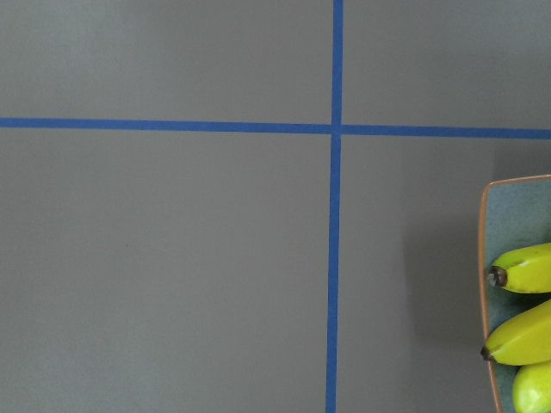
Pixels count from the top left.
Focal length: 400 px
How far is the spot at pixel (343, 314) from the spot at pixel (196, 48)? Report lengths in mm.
295
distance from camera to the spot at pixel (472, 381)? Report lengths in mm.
384
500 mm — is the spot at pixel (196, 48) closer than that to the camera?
yes
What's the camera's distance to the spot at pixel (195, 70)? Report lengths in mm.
388
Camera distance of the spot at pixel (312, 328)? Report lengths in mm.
387
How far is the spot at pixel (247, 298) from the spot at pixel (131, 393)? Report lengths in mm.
148
